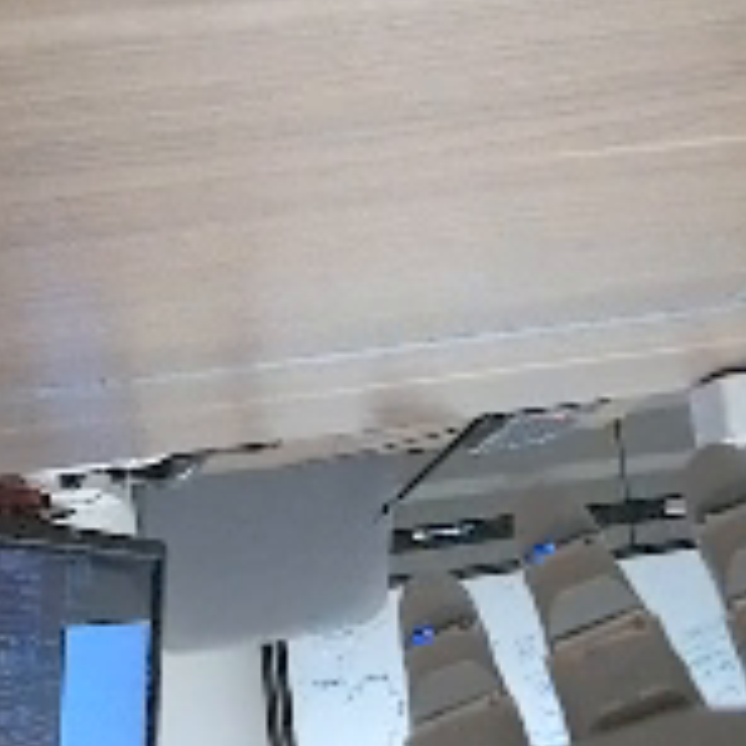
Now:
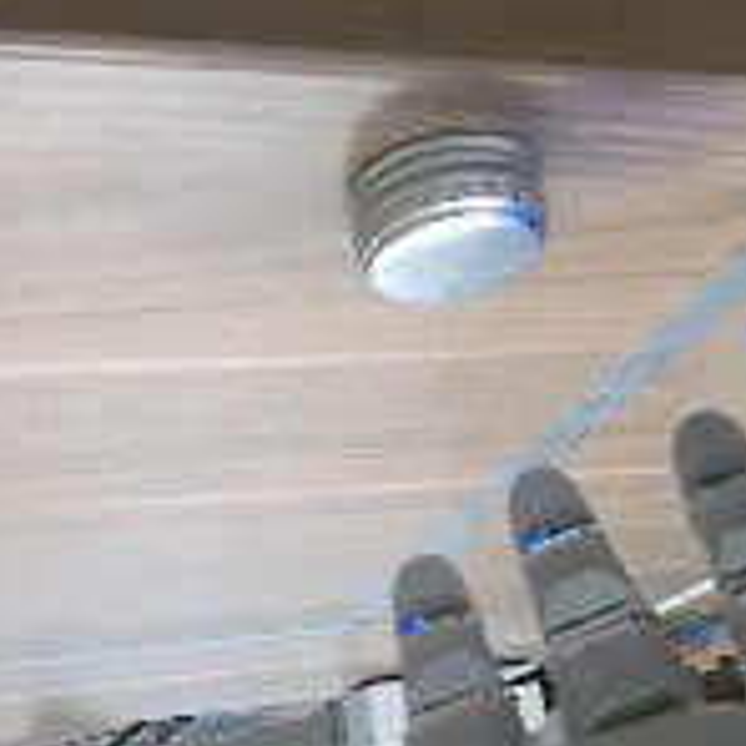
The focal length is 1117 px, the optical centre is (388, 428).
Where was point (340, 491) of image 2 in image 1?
out of view
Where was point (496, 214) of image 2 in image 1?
out of view
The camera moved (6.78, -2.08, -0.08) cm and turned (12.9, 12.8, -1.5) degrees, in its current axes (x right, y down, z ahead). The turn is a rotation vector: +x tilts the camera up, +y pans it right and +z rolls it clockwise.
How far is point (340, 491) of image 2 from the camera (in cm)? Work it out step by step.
In image 1: out of view, so can't triangulate
Depth by eye: about 39.6 cm
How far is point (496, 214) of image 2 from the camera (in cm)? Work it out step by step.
In image 1: out of view, so can't triangulate
Depth by eye: about 20.8 cm
